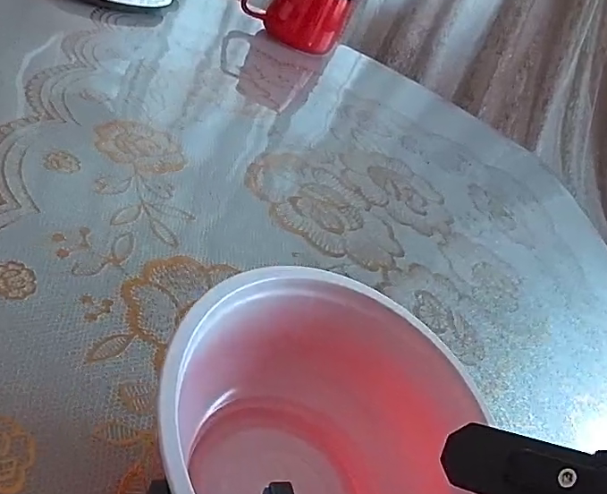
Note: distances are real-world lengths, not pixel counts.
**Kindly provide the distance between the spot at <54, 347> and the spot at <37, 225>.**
Somewhere around 0.069 m.

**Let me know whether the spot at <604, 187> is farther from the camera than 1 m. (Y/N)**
Y

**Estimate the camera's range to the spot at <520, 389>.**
It's roughly 0.326 m from the lens.

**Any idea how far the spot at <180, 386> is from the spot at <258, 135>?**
0.297 m or so.

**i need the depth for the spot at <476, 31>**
Around 1.661 m.

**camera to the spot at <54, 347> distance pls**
Roughly 0.184 m.

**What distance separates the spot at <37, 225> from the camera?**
That's 0.225 m.

